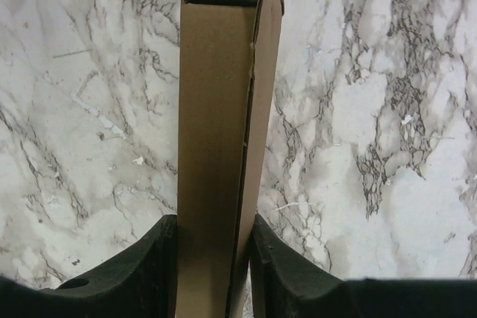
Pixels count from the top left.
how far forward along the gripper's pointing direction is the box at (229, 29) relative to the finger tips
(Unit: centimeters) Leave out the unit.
1.7
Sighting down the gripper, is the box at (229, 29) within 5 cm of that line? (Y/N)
N
